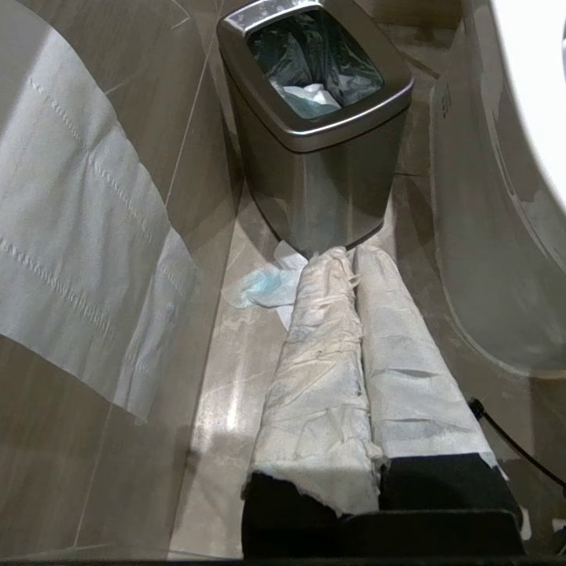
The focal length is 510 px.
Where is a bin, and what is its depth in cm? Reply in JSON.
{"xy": [319, 146], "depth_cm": 56.2}
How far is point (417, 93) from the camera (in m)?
0.97
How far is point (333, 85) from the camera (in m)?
0.72
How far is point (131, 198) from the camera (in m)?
0.23
